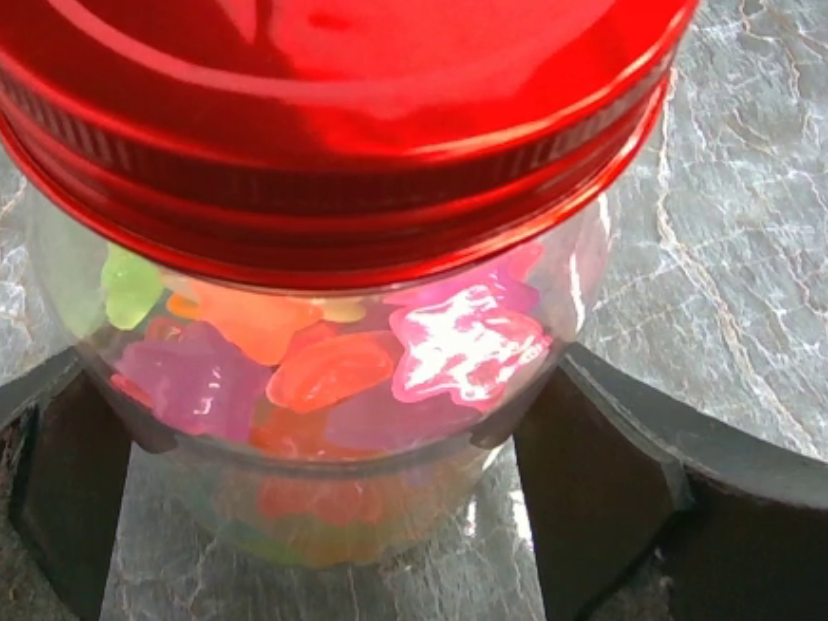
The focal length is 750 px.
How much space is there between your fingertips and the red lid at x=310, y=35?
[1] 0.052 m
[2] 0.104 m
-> 2
